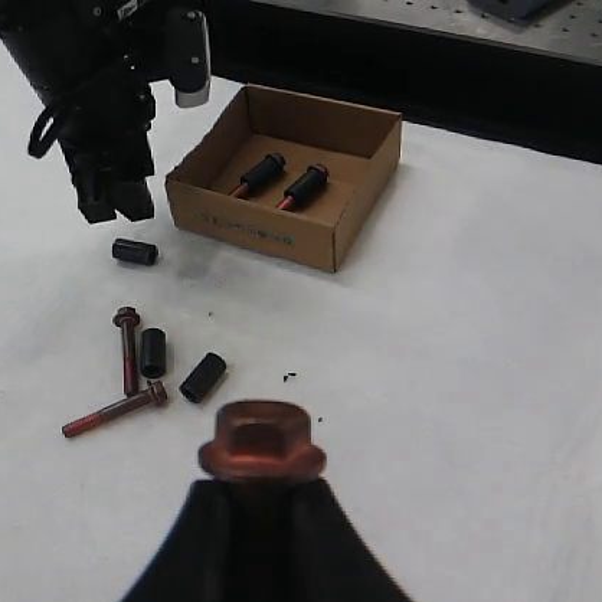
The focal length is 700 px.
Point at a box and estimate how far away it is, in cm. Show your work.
Pixel: (350, 137)
Opposite edges: (196, 146), (378, 196)
Size in pixels = sqrt((378 - 196)^2 + (196 - 146)^2) = 189 px
Actual size: about 16.0 cm
Depth = focal length * actual size / size in pixels = 700 * 16.0 / 189 = 59.3 cm
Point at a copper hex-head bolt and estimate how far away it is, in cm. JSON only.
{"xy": [126, 320], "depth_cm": 52.3}
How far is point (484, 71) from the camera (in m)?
0.636
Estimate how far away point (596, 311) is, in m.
0.498
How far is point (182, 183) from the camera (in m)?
0.556
